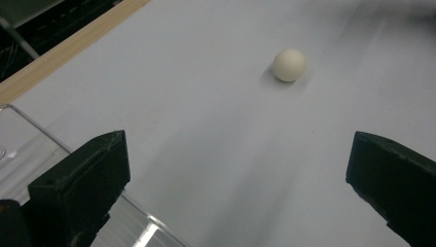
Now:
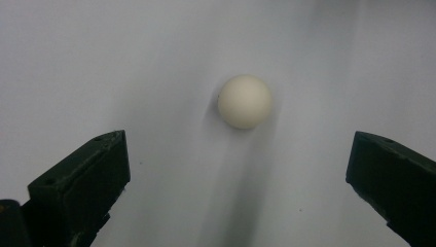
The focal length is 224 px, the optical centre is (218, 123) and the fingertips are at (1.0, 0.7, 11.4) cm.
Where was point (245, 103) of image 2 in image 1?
[289, 61]
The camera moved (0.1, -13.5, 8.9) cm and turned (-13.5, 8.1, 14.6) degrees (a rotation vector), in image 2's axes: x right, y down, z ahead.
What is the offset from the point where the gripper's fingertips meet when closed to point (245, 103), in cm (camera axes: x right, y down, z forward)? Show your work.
In image 1: (289, 61)
Lens distortion: small
Without the rotation = (289, 61) rotated by (13.5, -8.1, -14.6) degrees = (235, -11)
Disparity in y = -11 - 103 = -114 px
Pixels from centre = -11 - 123 = -134 px
Depth = (focal length × move down - pixels from centre × move ahead) / disparity = (224 × (-13.5) - (-134) × 8.9) / (-114) = (-3024 - (-1192.6)) / (-114) = -1831.4 / (-114) = 16.1 cm
Right of the camera = (x - centre x) × depth / focal length = (245 - 218) × 16.1 / 224 = 1.9 cm
Down from the camera = (y - centre y) × depth / focal length = (103 - 123) × 16.1 / 224 = -1.4 cm
Offset = (right, down, depth) - fingertips = (1.9, -1.4, 16.1) - (1.0, 0.7, 11.4) = (0.9, -2.1, 4.7) cm
Would closing now pinch that exact spot? no
